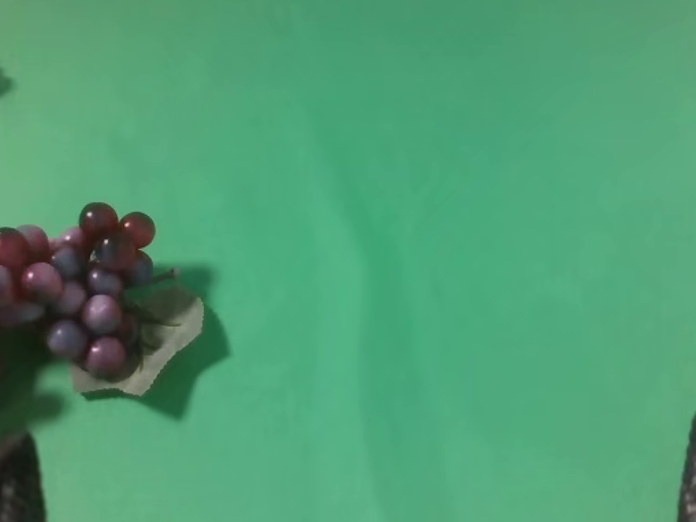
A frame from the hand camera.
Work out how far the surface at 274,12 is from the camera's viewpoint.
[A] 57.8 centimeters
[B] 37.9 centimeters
A
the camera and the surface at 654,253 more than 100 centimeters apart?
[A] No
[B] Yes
A
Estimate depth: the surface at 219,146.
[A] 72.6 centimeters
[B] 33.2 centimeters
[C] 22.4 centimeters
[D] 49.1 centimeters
D
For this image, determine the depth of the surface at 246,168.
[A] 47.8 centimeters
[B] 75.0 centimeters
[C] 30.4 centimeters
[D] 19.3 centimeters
A
